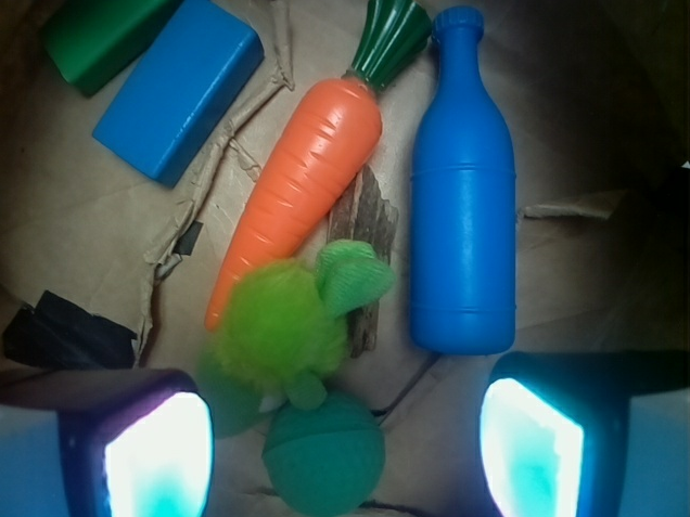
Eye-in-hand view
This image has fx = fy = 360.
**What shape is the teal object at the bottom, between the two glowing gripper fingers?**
Round, like a ball

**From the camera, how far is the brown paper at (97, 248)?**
13.1 cm

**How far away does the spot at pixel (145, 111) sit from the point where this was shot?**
11.6 cm

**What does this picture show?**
A robot gripper with two glowing fingertips is above a brown, papery surface scattered with colourful toys and scraps.

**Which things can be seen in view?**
A toy carrot, a blue bottle, a blue block, a green block, a fuzzy green toy, a teal ball, dark scraps and two gripper fingers.

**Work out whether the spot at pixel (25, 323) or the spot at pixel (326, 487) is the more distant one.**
the spot at pixel (25, 323)

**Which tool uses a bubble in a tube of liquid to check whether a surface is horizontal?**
A spirit level

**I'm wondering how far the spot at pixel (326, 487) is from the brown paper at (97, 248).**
12.0 cm

